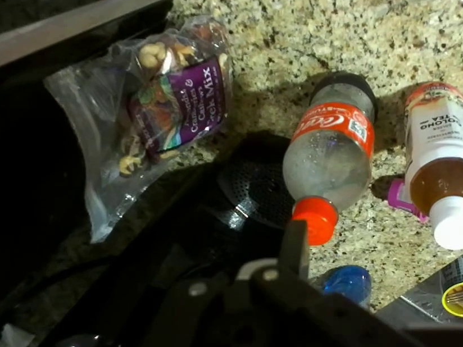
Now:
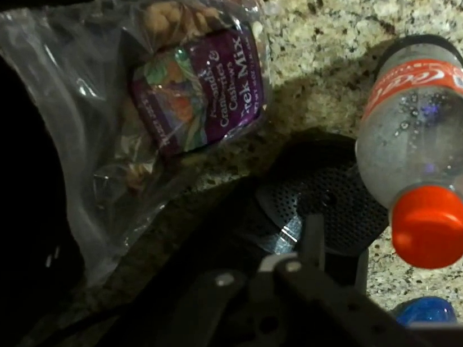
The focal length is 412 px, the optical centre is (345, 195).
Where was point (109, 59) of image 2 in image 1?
[117, 91]
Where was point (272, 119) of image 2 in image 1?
[233, 121]
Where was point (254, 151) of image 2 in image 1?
[217, 144]
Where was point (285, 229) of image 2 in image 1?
[238, 207]
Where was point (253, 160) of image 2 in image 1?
[215, 150]
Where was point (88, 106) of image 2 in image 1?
[104, 125]
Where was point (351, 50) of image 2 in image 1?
[295, 76]
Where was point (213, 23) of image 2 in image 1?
[189, 58]
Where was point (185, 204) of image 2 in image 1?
[157, 179]
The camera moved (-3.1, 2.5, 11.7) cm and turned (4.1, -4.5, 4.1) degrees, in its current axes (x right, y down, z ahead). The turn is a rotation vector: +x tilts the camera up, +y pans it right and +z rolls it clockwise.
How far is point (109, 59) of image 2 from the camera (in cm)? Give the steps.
Match in image 1: (117, 91)
Lens distortion: small
With the camera's turn undone = (117, 91) rotated by (-4.1, 4.5, -4.1) degrees = (155, 140)
Disparity in y = 140 − 59 = 81 px
Pixels from centre = 140 − 195 = -55 px
Depth = (focal length × move down − pixels from centre × move ahead) / disparity = (412 × 2.5 − (-55) × 11.7) / 81 = (1030 − (-643.5)) / 81 = 1673.5 / 81 = 20.7 cm
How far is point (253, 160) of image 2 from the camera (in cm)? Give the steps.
Match in image 1: (215, 150)
Lens distortion: small
With the camera's turn undone = (215, 150) rotated by (-4.1, 4.5, -4.1) degrees = (249, 188)
Disparity in y = 188 − 160 = 28 px
Pixels from centre = 188 − 195 = -7 px
Depth = (focal length × move down − pixels from centre × move ahead) / disparity = (412 × 2.5 − (-7) × 11.7) / 28 = (1030 − (-81.9)) / 28 = 1111.9 / 28 = 39.7 cm
